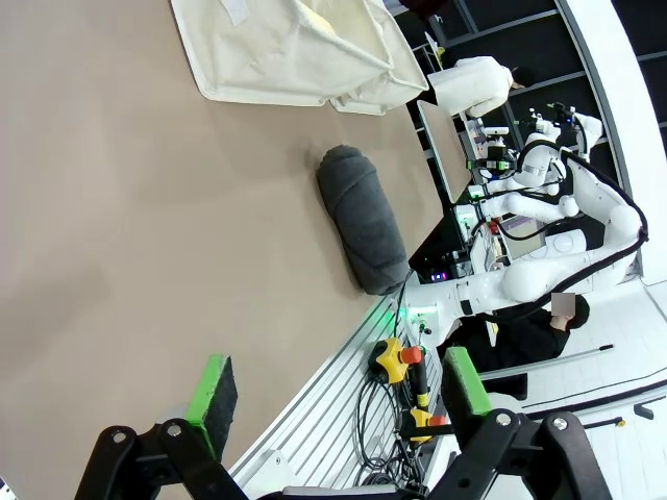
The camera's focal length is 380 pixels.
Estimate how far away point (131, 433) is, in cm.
8.8
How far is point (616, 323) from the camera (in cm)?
327.8
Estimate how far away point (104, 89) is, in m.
0.246
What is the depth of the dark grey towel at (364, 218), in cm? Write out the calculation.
Actual size: about 7.6 cm
Edges: (338, 229), (390, 209)
Apparent size = sqrt((390 - 338)^2 + (229 - 209)^2) = 56 px
Depth = focal length * actual size / apparent size = 380 * 7.6 / 56 = 51.6 cm
